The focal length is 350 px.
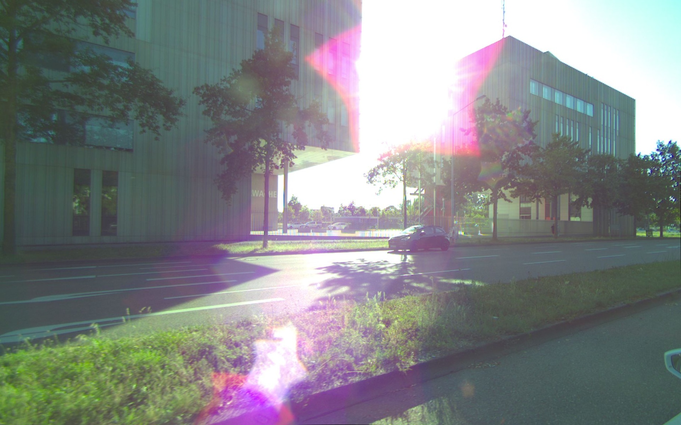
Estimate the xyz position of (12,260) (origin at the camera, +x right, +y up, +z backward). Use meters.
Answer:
(-11.48, -1.53, -12.12)

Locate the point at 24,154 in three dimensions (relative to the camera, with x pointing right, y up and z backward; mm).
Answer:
(-16804, 3064, -18424)

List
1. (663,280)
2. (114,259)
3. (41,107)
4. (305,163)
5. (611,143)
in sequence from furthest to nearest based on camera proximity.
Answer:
(611,143), (305,163), (41,107), (114,259), (663,280)

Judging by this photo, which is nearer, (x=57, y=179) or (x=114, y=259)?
(x=114, y=259)

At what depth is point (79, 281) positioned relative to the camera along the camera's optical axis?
8.41 m

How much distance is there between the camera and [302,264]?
38.5 ft

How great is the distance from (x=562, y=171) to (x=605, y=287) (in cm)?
3579

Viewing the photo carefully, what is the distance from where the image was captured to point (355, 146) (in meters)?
30.1

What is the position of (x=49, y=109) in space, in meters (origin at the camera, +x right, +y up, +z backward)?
(-13.44, 4.63, -15.97)

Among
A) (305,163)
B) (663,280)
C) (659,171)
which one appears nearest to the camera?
(663,280)

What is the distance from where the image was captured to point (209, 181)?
23.5m

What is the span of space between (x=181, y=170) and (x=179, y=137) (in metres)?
2.02

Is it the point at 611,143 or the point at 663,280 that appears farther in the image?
the point at 611,143

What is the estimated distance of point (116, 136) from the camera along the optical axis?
68.4 feet

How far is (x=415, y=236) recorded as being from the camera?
783 inches

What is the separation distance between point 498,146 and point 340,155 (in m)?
13.4

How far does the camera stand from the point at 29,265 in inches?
457

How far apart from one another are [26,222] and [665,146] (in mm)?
69803

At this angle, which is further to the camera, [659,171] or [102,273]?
[659,171]

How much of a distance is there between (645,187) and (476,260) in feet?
150

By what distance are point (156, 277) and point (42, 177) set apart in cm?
1551

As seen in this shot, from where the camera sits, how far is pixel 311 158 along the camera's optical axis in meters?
34.4

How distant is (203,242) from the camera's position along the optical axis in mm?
20056
